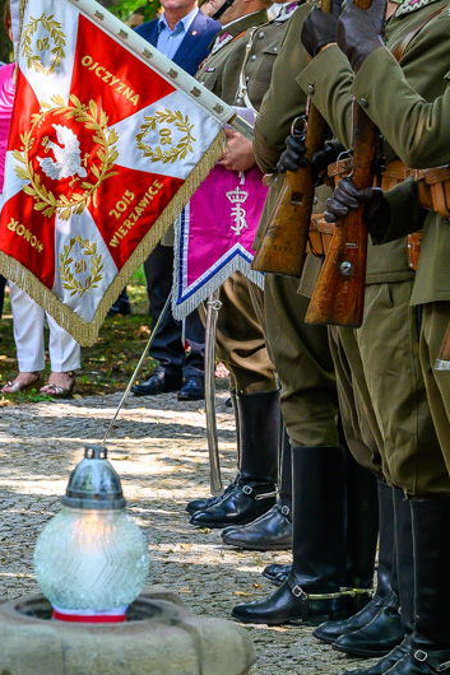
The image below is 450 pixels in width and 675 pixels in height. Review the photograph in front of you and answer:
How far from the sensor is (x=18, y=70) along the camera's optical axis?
12.7m

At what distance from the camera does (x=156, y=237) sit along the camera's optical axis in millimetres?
12565

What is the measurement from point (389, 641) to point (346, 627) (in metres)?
0.40

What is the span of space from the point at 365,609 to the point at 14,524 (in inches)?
138

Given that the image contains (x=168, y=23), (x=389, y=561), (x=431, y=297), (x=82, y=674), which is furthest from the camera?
(x=168, y=23)

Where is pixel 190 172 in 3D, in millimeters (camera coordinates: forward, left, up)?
(12661, 142, 683)

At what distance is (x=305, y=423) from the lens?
1107cm

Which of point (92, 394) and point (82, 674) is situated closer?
point (82, 674)

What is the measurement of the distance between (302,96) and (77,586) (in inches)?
197

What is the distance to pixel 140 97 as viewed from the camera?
41.7ft

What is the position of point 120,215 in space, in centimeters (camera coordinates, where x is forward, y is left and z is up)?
(1266, 43, 50)

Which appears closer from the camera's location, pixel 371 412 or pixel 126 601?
pixel 126 601

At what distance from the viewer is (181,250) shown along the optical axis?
1394cm

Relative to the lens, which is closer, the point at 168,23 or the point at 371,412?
the point at 371,412

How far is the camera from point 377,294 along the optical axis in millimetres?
9249

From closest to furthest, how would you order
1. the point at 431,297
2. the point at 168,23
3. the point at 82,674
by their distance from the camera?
the point at 82,674 → the point at 431,297 → the point at 168,23

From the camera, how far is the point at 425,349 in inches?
329

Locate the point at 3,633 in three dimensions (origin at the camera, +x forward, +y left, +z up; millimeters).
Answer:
(5465, 395, -528)

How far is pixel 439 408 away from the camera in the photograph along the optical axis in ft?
27.3

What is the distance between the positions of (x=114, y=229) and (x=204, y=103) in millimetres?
644

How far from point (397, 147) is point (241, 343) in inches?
228

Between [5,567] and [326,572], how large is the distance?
1.64 m

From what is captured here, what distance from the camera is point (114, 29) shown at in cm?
1259
